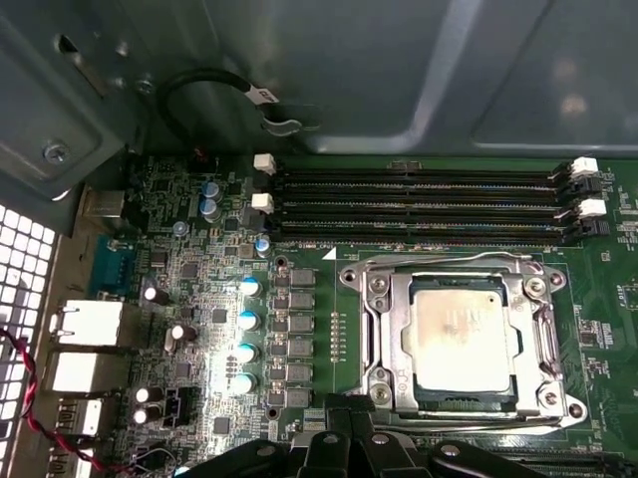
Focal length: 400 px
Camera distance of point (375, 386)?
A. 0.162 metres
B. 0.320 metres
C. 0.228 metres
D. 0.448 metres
A.
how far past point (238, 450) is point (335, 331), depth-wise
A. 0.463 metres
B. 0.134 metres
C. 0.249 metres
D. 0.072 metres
D.
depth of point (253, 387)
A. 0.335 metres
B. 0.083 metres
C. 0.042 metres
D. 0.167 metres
D.
